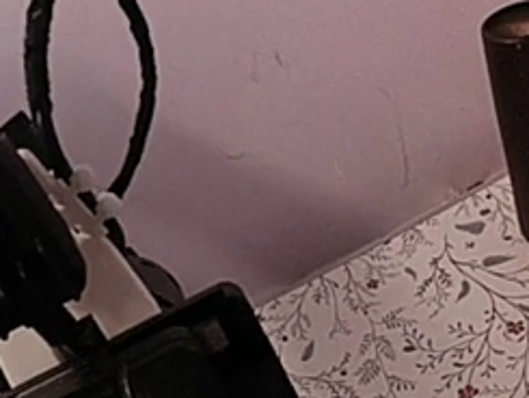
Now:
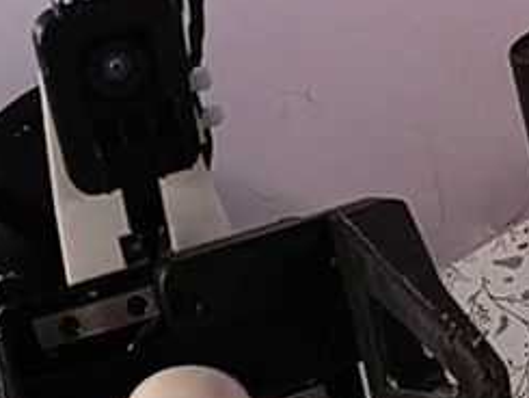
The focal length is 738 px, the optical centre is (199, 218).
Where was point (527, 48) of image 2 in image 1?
[500, 25]
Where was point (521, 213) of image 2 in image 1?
[484, 177]
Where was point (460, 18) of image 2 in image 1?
out of view
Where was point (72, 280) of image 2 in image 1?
moved
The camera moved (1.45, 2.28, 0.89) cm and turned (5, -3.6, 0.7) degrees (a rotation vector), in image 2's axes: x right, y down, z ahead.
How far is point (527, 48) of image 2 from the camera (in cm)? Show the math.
In image 1: (500, 25)
Lens distortion: too large to triangulate
Depth ≈ 52.0 cm
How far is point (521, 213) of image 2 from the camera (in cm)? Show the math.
In image 1: (484, 177)
Lens distortion: too large to triangulate
Depth ≈ 78.0 cm
